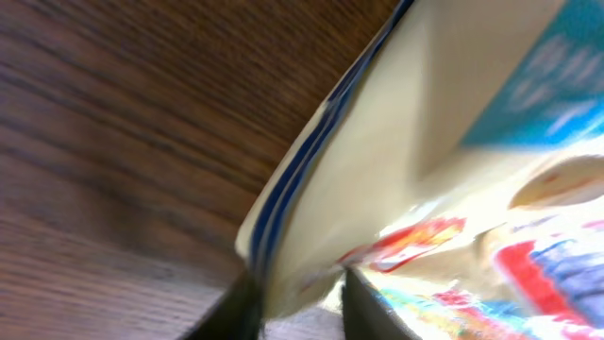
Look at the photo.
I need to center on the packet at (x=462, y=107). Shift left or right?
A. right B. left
A. right
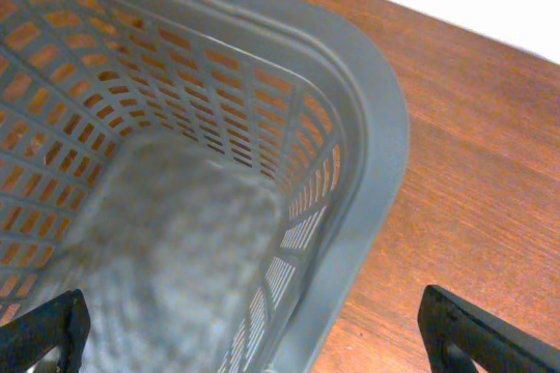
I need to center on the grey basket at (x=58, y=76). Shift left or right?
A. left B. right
A. left
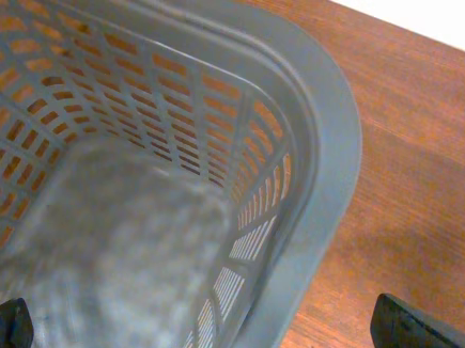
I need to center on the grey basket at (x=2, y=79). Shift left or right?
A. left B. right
A. left
